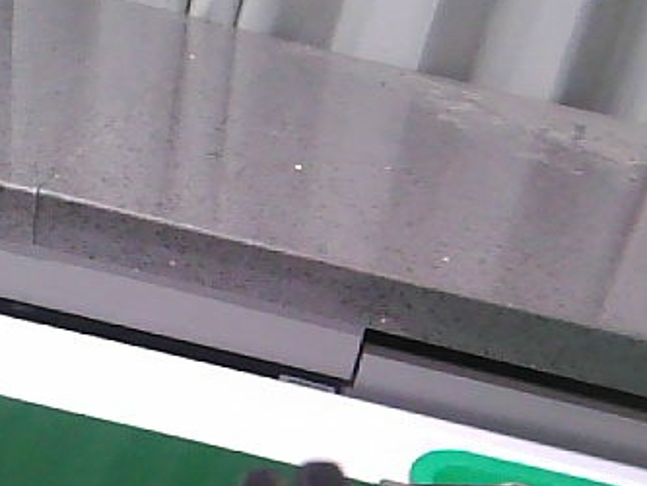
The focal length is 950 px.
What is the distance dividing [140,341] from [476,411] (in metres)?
0.231

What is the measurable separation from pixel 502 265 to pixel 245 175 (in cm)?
19.5

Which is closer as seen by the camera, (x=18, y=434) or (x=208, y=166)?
(x=18, y=434)

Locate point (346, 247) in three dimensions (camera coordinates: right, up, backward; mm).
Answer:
(15, -3, -621)

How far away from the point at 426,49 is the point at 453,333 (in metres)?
0.606

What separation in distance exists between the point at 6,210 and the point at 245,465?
0.266 metres

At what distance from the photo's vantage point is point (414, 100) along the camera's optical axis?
1025 mm

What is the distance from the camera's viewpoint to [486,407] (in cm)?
63.9

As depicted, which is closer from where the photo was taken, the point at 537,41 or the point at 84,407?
the point at 84,407

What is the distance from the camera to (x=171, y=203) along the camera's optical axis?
62.6 centimetres

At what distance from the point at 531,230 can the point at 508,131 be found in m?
0.286

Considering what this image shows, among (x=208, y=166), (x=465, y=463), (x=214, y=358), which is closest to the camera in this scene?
(x=465, y=463)

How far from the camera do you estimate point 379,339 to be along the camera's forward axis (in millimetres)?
635

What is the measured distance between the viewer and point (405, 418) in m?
0.625

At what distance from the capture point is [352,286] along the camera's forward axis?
600 millimetres

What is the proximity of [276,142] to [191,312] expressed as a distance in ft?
0.695

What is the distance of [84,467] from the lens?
15.93 inches

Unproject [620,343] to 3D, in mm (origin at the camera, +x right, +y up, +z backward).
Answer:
(183, -62, -597)

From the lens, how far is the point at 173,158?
70.2 cm

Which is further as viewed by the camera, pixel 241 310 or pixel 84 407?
pixel 241 310

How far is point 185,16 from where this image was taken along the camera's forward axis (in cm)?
113.5

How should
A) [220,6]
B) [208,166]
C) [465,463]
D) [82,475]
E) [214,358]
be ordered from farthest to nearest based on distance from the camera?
[220,6]
[208,166]
[214,358]
[465,463]
[82,475]

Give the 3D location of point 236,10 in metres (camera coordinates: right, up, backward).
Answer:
(-0.105, 0.276, -1.150)
